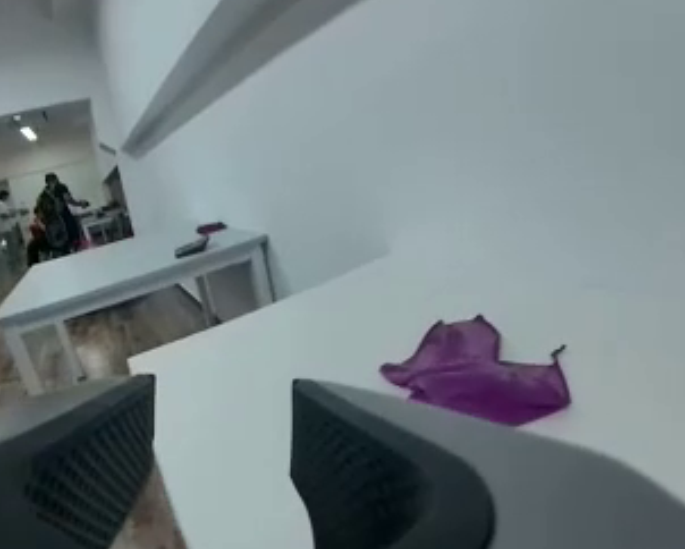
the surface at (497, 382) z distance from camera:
12.7in.
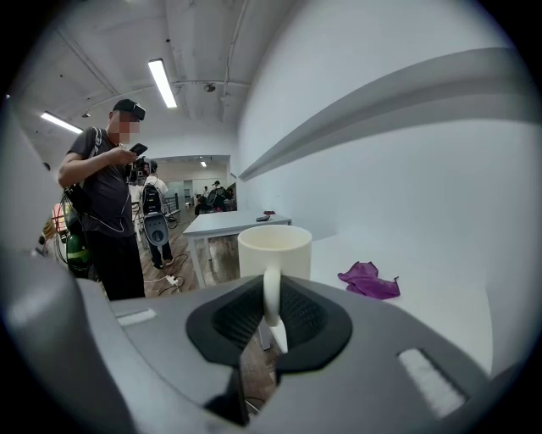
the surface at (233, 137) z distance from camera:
125.6in.
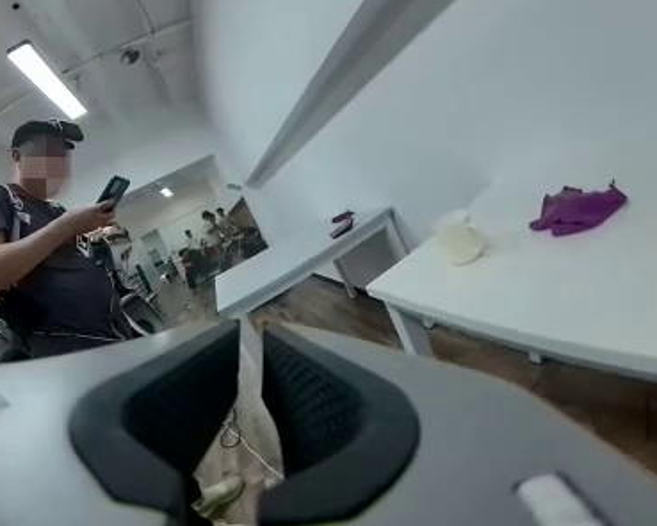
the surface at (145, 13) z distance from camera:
48.4in.
